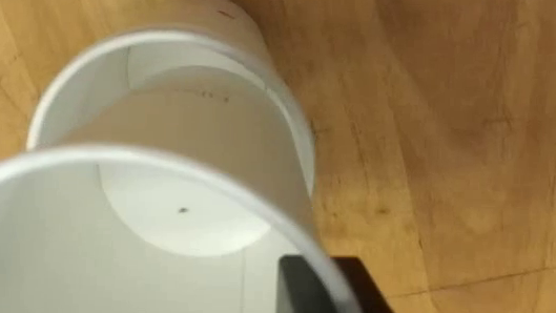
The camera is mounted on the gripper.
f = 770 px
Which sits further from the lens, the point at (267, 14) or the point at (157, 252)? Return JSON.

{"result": "point at (267, 14)"}

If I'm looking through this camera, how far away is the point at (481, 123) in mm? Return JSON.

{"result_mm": 352}

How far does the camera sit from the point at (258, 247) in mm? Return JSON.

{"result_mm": 241}

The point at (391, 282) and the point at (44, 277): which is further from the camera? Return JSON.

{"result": "point at (391, 282)"}

